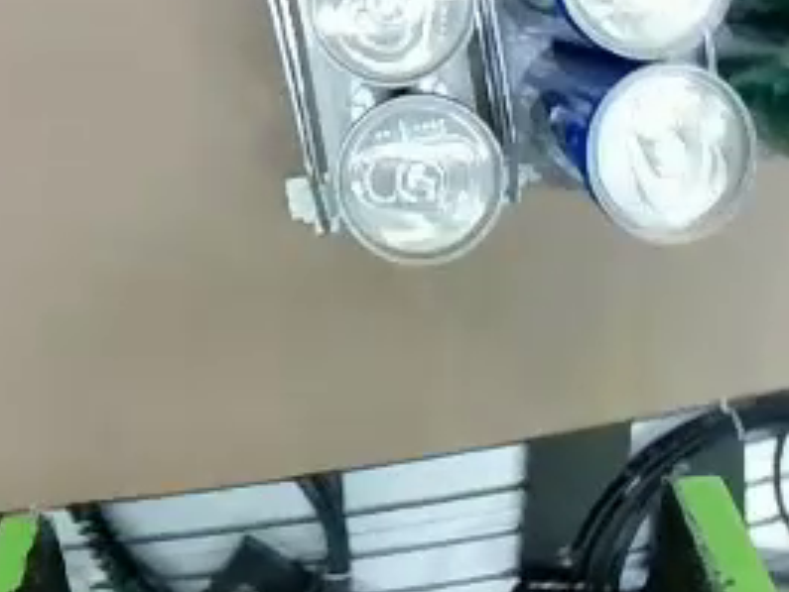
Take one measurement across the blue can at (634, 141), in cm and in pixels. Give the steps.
Physical span ≈ 4.8 cm
Endpoints: (620, 227), (647, 63)
Span in pixels = √((647 - 620)² + (227 - 63)²) = 166 px
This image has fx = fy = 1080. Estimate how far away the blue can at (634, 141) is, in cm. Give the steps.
Distance = focal length × physical span / span in pixels = 1080 × 4.8 / 166 = 31.2 cm
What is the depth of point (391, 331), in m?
0.463
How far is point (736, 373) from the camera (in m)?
0.457
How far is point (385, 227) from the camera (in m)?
0.325
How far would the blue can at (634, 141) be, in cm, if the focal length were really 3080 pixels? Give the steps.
Distance = focal length × physical span / span in pixels = 3080 × 4.8 / 166 = 89.1 cm
